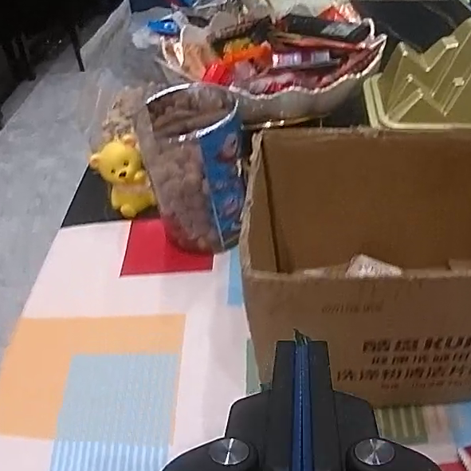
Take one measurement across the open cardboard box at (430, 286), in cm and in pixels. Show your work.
Actual size ≈ 20.8 cm
Edges: (429, 405), (432, 126)
Size in the image = √((432 − 429)² + (405 − 126)²) = 279 px
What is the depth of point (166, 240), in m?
0.500
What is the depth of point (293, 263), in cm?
44.1
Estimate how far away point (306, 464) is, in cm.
8.3
